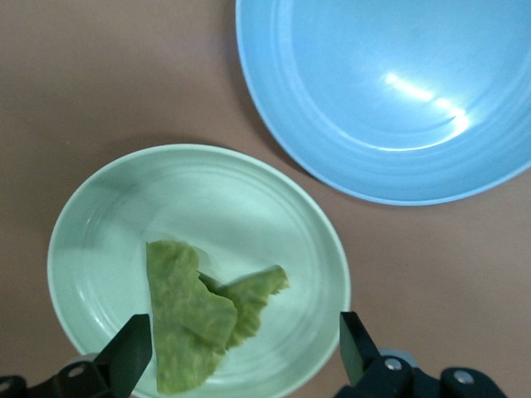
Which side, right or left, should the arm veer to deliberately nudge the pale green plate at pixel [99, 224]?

left

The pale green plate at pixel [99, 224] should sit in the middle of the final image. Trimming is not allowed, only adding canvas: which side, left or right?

left

